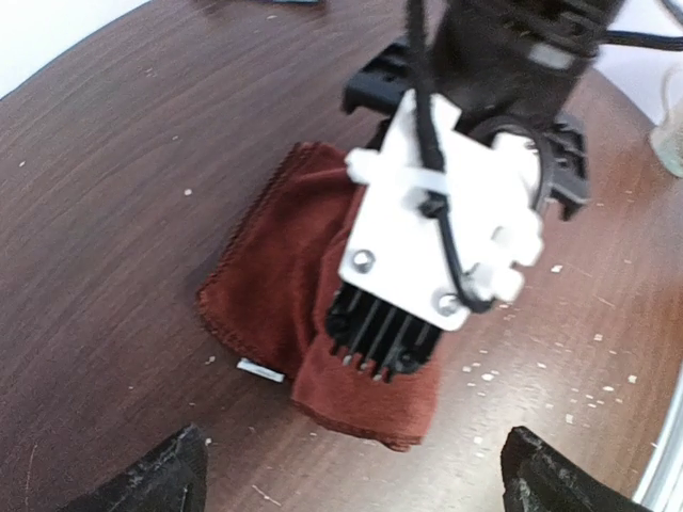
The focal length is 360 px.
- How far back from the lens is the rust-red towel at (267, 267)?
(1) 0.199 m
(2) 0.281 m
- 1
- Depth-wise, how much farther is the surface at (62, 158) than the surface at (486, 299)?
(1) 0.131 m
(2) 0.071 m
- 1
- How much distance separates the camera from the surface at (209, 441)?
(1) 0.361 m
(2) 0.174 m
- 2
- What's nearer the camera in this picture, the surface at (223, 272) or the surface at (600, 19)?
(1) the surface at (223, 272)
(2) the surface at (600, 19)
- 2
